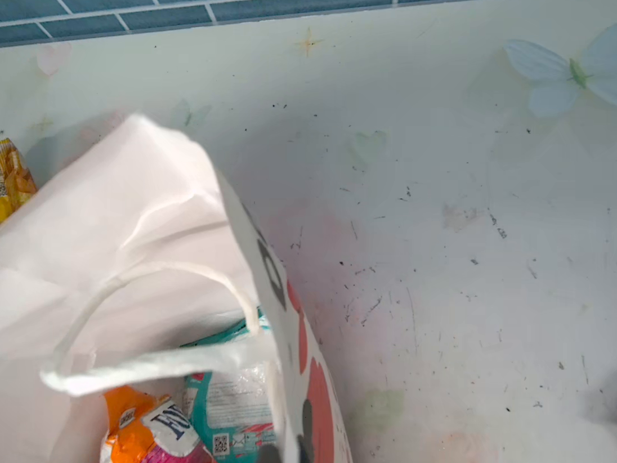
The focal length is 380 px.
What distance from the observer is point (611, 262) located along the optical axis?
1.013ft

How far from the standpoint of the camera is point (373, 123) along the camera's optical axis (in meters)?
0.373

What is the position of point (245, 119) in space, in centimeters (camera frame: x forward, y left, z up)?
(39.6, 6.7, 10.7)

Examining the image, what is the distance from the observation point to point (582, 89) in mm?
357

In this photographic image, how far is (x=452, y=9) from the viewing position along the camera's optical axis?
40.0cm

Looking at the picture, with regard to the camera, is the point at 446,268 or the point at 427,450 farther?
the point at 446,268

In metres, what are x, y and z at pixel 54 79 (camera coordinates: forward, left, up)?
(0.455, 0.317, 0.176)

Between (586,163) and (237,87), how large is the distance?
1.071 ft

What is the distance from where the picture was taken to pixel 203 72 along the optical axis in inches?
16.67

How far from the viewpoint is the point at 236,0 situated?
0.436 metres

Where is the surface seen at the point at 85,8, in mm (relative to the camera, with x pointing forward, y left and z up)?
(456, 275, 256)

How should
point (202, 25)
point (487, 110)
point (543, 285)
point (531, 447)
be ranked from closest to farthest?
point (531, 447) < point (543, 285) < point (487, 110) < point (202, 25)

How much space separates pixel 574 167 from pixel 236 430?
0.331 metres

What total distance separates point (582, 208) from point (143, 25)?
1.660ft

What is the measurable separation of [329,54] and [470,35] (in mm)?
134

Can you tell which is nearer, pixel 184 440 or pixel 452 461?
pixel 184 440

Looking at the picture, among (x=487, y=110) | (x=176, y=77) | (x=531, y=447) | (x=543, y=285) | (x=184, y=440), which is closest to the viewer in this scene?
(x=184, y=440)

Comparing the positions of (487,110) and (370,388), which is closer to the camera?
(370,388)

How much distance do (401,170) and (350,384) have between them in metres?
0.180

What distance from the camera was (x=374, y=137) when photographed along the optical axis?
36.8 centimetres

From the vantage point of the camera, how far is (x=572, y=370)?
11.40 inches

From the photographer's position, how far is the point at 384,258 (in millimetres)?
332

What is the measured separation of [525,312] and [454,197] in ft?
0.329
